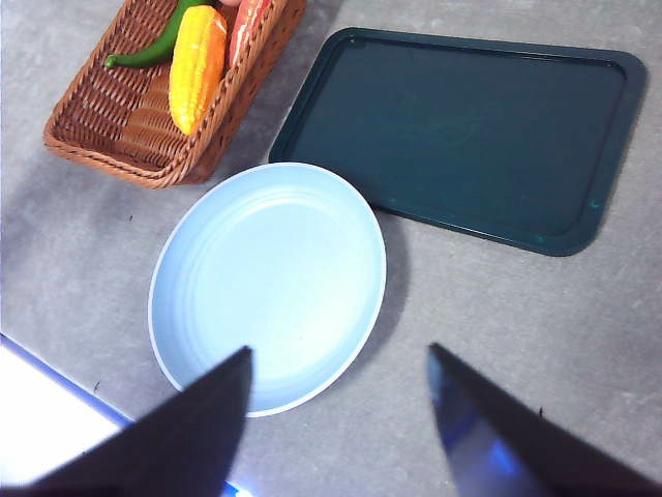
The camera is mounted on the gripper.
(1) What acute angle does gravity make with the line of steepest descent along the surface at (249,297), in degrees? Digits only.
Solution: 89
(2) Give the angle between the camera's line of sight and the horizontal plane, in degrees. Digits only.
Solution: 60
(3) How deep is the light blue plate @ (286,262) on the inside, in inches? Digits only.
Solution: 1.1
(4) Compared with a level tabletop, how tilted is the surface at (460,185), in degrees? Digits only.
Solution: 1
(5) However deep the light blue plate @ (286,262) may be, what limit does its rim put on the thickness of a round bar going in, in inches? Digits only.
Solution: 7.1
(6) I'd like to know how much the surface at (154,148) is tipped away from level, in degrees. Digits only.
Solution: 3
